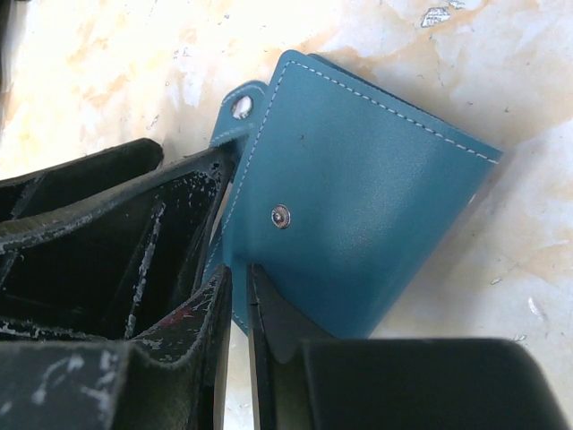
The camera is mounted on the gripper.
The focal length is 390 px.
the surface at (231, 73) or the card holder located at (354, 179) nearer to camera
the card holder located at (354, 179)

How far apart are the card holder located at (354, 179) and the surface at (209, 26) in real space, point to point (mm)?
about 110 mm

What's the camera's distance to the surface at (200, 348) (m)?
about 0.072 m

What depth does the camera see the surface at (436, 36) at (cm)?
about 12.6 cm

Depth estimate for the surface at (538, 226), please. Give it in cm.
about 11.4 cm

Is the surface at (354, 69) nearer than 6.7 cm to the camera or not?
no

